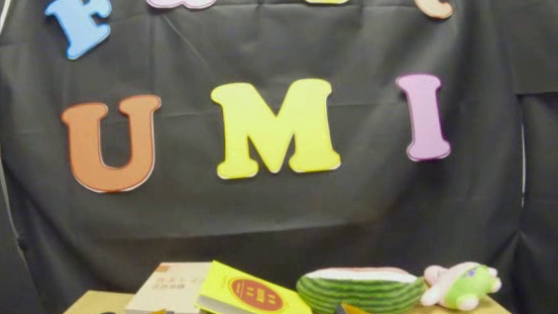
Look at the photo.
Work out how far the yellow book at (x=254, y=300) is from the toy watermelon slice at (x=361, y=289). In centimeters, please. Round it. around 23cm
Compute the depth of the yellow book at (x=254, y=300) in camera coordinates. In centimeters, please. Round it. around 60cm
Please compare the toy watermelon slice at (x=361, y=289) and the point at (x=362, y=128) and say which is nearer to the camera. the toy watermelon slice at (x=361, y=289)
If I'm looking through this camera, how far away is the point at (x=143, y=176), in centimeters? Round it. around 85cm
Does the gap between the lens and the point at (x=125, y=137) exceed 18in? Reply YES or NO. YES
